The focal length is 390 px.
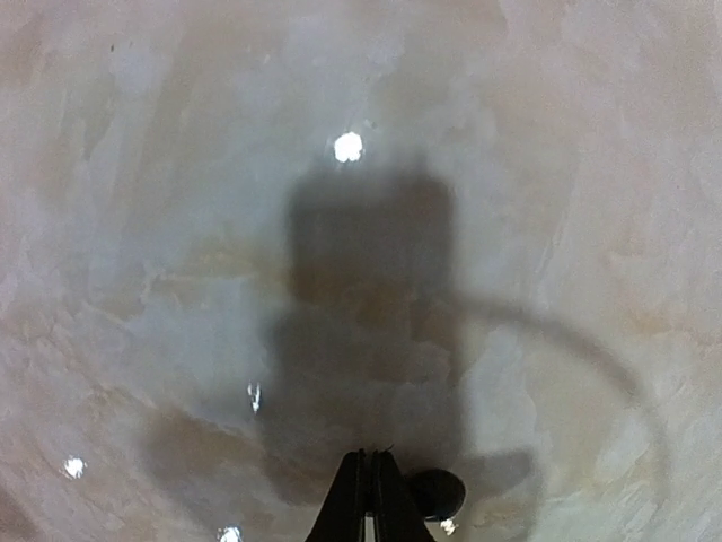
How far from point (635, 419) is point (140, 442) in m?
0.152

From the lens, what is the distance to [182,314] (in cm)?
8.7

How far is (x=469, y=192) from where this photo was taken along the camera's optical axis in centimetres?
8.2

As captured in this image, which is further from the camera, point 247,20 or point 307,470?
point 307,470

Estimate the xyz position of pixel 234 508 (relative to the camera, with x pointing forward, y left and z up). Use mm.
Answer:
(98, 39, -73)

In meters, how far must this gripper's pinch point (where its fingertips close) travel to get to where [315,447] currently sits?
0.015

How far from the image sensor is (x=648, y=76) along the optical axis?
76 millimetres

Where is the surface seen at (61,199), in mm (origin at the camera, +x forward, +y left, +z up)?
(81, 82, 19)

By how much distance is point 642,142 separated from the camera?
7.9 cm

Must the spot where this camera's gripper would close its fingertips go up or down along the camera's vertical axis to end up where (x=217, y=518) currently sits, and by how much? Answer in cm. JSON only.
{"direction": "down", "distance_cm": 2.6}

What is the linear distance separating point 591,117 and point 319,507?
0.353 feet

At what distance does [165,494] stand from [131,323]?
5.8cm

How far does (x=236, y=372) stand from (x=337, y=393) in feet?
0.084

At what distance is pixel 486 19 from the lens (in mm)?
75

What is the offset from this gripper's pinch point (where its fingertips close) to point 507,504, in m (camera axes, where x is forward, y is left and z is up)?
(0.005, -0.043, -0.020)

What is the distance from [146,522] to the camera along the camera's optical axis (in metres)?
0.100

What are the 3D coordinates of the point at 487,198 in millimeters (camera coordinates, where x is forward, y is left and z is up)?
(82, -28, 16)

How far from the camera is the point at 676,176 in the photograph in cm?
8.1

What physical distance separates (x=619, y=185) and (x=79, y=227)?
0.462 ft

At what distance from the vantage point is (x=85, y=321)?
87 millimetres

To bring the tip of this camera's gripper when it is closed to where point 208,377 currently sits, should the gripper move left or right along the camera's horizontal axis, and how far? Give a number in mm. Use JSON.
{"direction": "left", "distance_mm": 40}

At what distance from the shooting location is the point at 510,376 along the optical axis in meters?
0.090

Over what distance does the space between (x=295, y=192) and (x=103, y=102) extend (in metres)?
0.058
